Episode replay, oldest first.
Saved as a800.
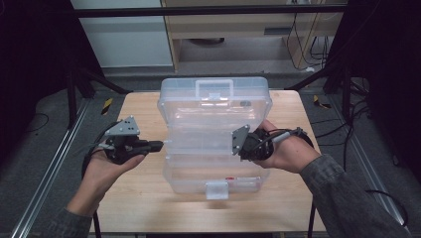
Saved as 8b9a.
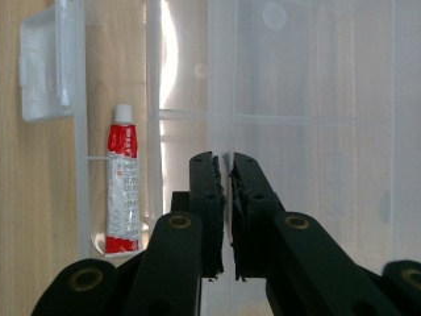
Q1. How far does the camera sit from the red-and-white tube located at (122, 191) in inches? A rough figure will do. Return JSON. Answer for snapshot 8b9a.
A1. {"value_in": 9}

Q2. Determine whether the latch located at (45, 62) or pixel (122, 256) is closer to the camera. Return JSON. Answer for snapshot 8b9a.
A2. {"value": "latch located at (45, 62)"}

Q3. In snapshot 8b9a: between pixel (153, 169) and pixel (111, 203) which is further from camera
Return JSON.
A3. {"value": "pixel (153, 169)"}

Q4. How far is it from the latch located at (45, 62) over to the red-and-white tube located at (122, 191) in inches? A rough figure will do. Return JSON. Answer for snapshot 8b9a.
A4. {"value_in": 4}

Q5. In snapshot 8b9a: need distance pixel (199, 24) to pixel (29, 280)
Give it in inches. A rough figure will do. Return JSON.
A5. {"value_in": 11}

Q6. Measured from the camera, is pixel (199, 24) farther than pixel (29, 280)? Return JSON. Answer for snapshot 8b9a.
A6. {"value": true}

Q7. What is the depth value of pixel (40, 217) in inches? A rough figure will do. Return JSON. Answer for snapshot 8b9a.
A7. {"value_in": 9}

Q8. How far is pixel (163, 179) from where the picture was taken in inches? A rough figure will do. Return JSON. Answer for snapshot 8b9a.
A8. {"value_in": 11}

